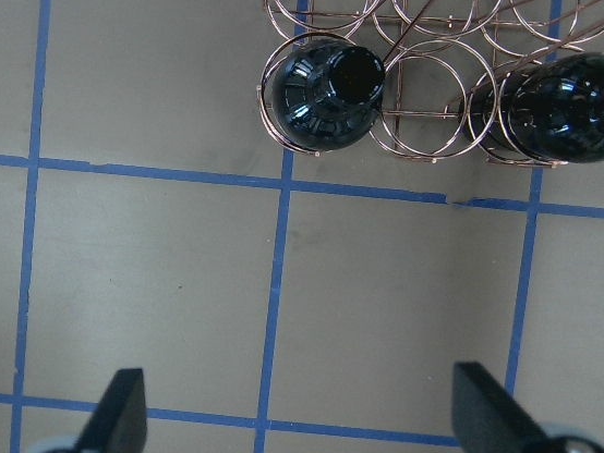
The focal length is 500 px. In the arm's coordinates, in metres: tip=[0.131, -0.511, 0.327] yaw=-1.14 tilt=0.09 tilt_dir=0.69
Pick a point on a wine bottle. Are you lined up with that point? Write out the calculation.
Wine bottle: pixel (328, 83)
Going straight down, the gripper lands at: (279, 249)
Gap right in the image ≈ 0.020 m
Gap up in the image ≈ 0.108 m
Image right, in the arm's axes = (cos(yaw), sin(yaw)) = (cos(-1.14), sin(-1.14)) = (0.418, -0.909)
Image up, in the arm's axes = (-sin(yaw), cos(yaw)) = (0.909, 0.418)
Move = gap right × image right + gap up × image up = 0.020 × (0.418, -0.909) + 0.108 × (0.909, 0.418) = (0.107, 0.027) m
Target = tip + move = (0.131, -0.511) + (0.107, 0.027) = (0.238, -0.484) m
Distance to move = √(0.107² + 0.027²) = 0.110 m
Lined up (within 0.02 m)? 0.110 ≥ 0.02, so no
